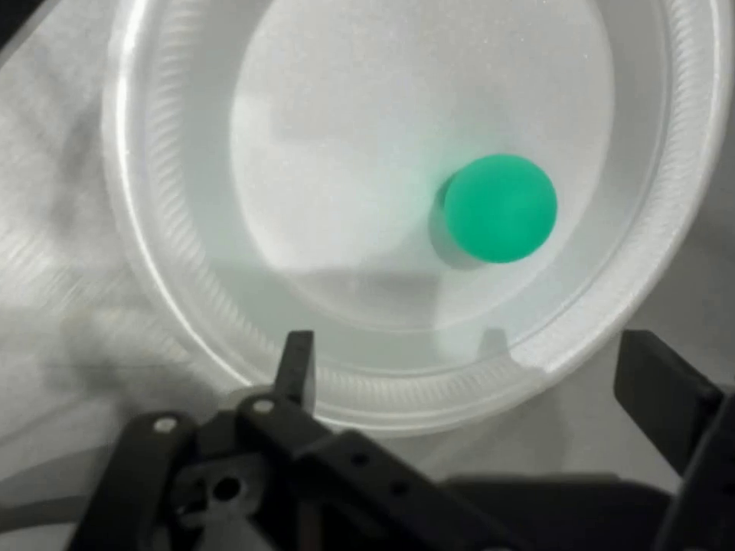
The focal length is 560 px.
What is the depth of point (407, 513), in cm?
7.9
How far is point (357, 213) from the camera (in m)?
0.212
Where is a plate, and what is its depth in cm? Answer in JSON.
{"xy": [361, 100], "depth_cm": 19.7}
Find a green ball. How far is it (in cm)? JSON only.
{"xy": [501, 207], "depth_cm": 19.5}
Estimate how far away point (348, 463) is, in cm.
9.1
